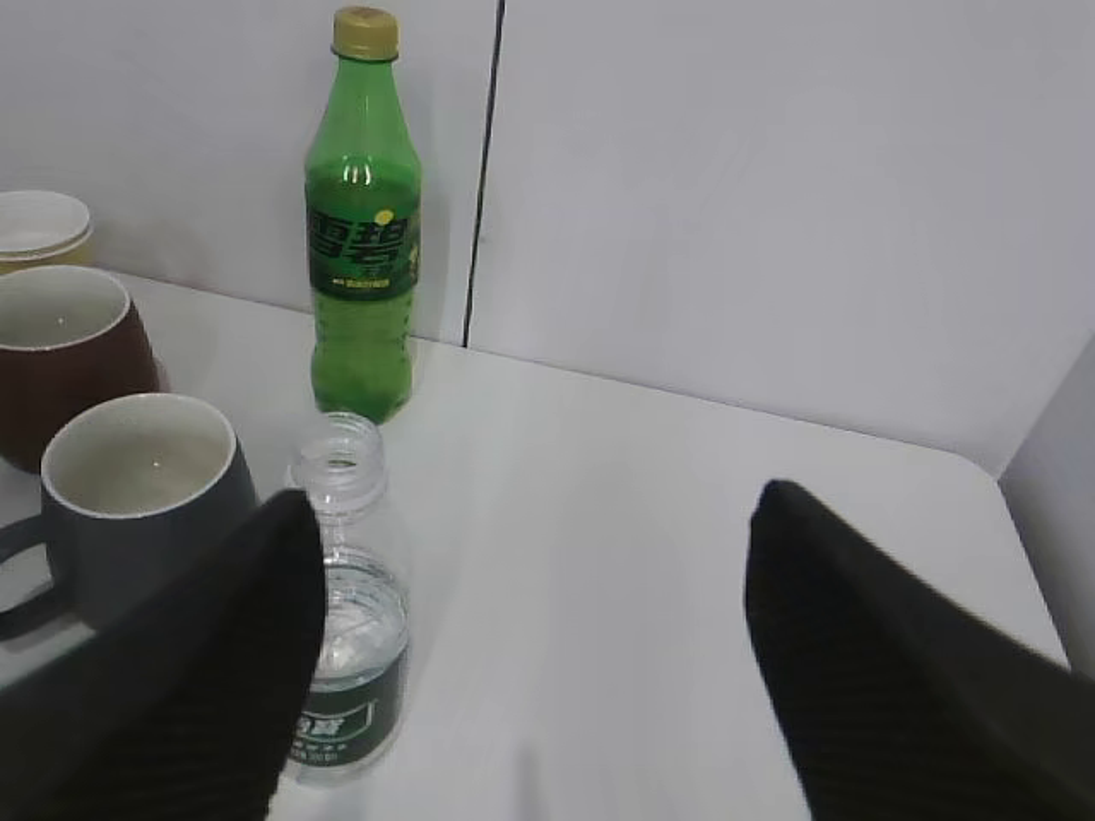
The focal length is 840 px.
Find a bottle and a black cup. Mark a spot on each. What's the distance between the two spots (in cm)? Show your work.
Bottle: pixel (363, 170), depth: about 43.6 cm
Black cup: pixel (146, 478), depth: about 40.1 cm
Gap across the image: about 18.2 cm
Depth gap = 43.6 - 40.1 = 3.5 cm
Total distance = sqrt(gap across the image^2 + depth gap^2) = sqrt(18.2^2 + 3.5^2) = 18.5 cm
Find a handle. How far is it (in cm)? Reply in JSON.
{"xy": [24, 534], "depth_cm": 34.5}
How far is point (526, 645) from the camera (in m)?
0.408
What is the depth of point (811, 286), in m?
0.553
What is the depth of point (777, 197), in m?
0.523
